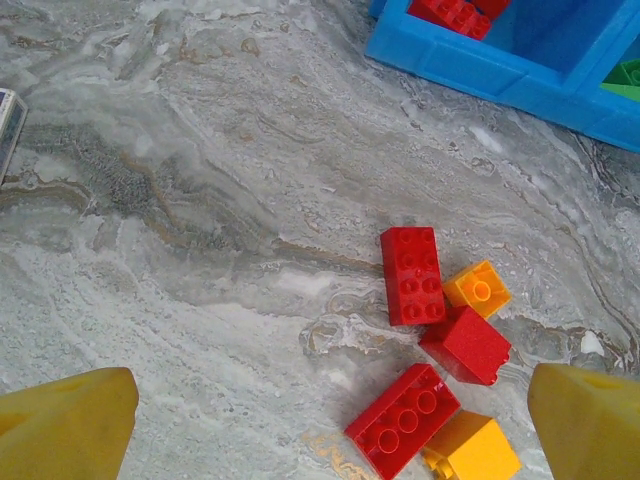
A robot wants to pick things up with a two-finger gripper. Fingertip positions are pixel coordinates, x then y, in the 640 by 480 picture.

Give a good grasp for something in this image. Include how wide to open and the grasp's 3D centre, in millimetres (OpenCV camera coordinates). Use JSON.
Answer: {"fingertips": [[423, 380], [478, 305]], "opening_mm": 67, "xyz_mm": [85, 67, 261]}

